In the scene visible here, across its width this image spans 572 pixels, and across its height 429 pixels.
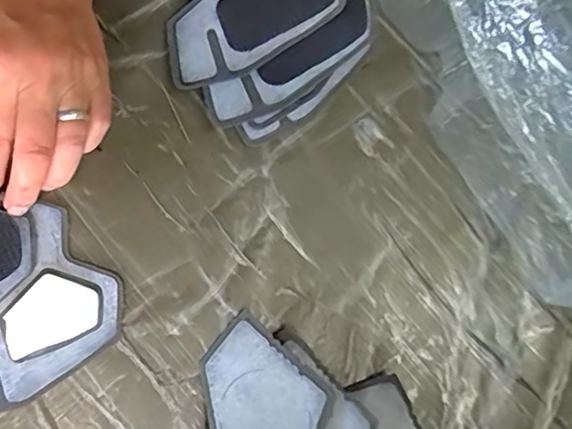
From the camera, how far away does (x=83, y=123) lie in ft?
0.854

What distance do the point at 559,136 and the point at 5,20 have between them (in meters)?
0.276

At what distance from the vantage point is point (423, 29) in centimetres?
35.4

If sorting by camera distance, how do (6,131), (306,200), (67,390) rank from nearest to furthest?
(6,131) < (67,390) < (306,200)

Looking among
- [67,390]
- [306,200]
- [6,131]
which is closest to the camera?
[6,131]

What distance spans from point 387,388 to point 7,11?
10.84 inches

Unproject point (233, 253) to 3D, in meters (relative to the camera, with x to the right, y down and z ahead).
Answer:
(-0.032, 0.022, 0.313)

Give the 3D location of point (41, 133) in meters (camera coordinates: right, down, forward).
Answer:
(-0.117, -0.039, 0.242)

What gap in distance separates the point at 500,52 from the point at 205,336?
0.669ft

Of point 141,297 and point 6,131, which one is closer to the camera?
point 6,131

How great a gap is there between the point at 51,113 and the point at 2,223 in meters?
0.070

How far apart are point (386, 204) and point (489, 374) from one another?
10.9 cm

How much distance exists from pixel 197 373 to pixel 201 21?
203mm

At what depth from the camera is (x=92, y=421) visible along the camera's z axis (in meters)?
0.281

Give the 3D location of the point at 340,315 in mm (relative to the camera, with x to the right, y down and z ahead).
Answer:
(27, 58, 328)

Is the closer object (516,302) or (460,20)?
(460,20)

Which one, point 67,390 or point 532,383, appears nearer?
point 67,390

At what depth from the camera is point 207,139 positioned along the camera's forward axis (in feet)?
1.051

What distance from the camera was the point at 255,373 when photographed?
29.6cm

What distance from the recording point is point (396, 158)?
351 millimetres

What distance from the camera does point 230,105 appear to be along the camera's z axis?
0.312 meters

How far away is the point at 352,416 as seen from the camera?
0.941ft

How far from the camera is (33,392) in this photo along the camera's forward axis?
27.1 centimetres
